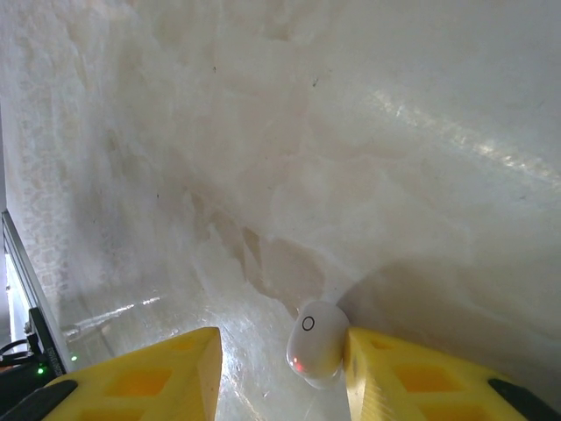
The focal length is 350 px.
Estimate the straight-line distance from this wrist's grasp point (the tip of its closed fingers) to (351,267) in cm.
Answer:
2.9

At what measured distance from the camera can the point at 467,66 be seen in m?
0.071

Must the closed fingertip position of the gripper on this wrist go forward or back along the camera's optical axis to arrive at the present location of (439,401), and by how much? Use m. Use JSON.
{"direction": "back", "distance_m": 0.036}

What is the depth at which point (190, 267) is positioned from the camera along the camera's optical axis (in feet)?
0.528

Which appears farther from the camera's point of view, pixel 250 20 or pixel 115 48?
pixel 115 48

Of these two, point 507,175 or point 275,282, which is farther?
point 275,282

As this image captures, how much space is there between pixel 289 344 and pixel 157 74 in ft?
0.438

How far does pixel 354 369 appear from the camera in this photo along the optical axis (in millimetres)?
82

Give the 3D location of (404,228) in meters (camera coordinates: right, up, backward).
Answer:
(0.031, -0.004, -0.086)

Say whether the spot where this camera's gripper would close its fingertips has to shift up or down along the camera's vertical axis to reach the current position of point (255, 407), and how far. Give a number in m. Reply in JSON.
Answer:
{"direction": "down", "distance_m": 0.044}

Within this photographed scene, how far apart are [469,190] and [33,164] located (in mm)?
421

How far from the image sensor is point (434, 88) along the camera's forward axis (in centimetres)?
7.7

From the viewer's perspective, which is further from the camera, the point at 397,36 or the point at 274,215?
the point at 274,215

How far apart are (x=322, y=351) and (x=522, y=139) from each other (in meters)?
0.069

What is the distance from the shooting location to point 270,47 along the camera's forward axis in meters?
0.109

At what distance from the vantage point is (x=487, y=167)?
7.1cm

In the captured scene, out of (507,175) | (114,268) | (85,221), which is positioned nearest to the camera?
(507,175)

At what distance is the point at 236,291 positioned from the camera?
0.138m

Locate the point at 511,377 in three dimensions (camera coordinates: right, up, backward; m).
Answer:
(0.050, -0.035, -0.073)

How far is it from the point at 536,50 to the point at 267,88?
0.235 feet

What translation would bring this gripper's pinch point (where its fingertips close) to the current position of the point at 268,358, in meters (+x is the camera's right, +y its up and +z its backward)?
(-0.005, -0.019, -0.036)

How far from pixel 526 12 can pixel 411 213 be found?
4.5 centimetres

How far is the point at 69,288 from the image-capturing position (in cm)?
32.4

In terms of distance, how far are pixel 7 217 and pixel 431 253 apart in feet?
2.236

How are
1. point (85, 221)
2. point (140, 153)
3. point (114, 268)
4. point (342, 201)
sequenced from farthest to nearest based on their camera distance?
point (85, 221) → point (114, 268) → point (140, 153) → point (342, 201)

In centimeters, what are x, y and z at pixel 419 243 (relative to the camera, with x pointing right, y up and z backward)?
(3.4, -0.7, -8.4)

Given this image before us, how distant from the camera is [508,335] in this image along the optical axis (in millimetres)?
73
